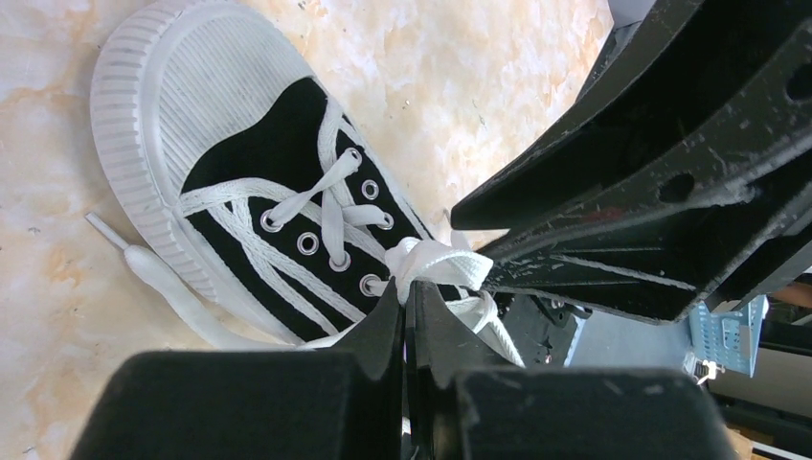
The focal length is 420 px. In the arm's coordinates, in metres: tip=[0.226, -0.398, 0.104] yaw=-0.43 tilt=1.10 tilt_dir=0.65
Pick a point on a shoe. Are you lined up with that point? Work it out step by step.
Shoe: pixel (266, 206)
Spot straight below the gripper: (375, 280)
Offset right in the picture ≈ -0.037 m
Offset up in the picture ≈ 0.028 m
Picture right, in the arm's axes = (cos(yaw), sin(yaw)) = (cos(-0.43), sin(-0.43)) = (0.909, -0.417)
Picture up, in the arm's axes = (-sin(yaw), cos(yaw)) = (0.417, 0.909)
Move = offset right × picture right + offset up × picture up = -0.037 × (0.909, -0.417) + 0.028 × (0.417, 0.909) = (-0.022, 0.041) m
Goal = tip + move = (0.226, -0.398) + (-0.022, 0.041) = (0.204, -0.357) m
Length of the move = √((-0.022)² + 0.041²) = 0.047 m
Lined up (within 0.02 m)? 0.047 ≥ 0.02, so no
